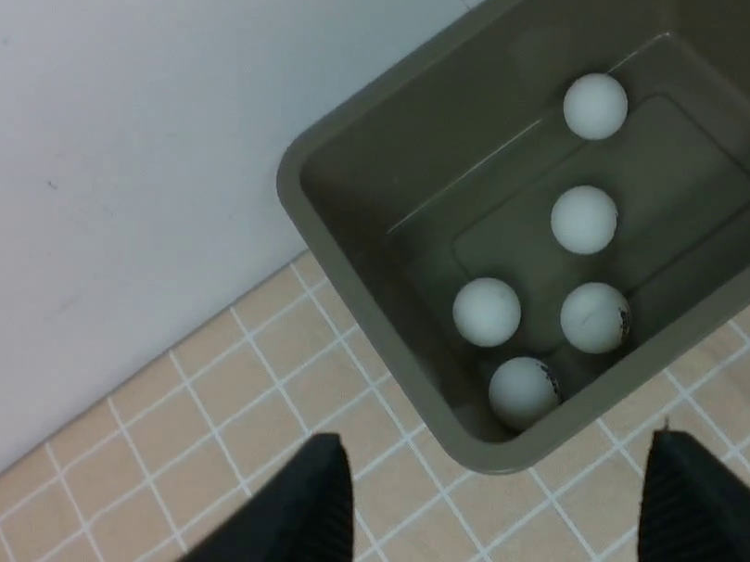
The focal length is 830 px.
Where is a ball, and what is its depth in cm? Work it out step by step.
Pixel: (595, 97)
Edges: (595, 73), (595, 139)
Size in the image = 139 - 73 = 66 px
True size: about 4.0 cm
Depth = focal length * true size / size in the image = 830 * 4.0 / 66 = 50.3 cm
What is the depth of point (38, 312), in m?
0.459
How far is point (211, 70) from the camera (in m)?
0.410
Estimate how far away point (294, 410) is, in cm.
51.5
